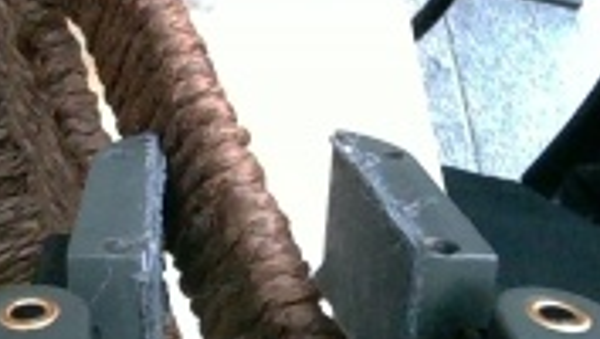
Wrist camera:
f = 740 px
Question: I want to know how far the point at 588,238 is from the point at 262,18. (in cm) Return JSON.
Answer: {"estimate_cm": 22.2}

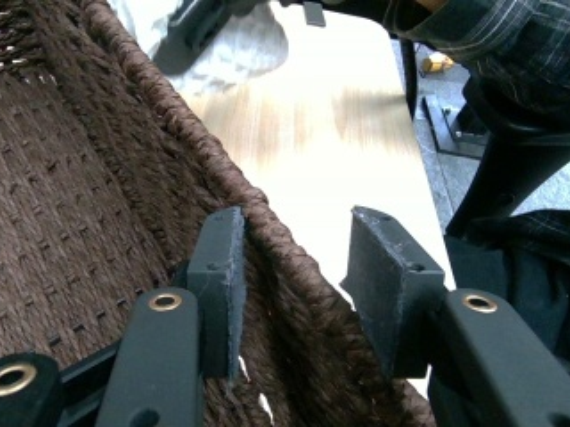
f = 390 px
Question: I want to know how far the point at 13,203 is from the point at 248,408. (in cm) Return JSON.
Answer: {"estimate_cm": 17.7}

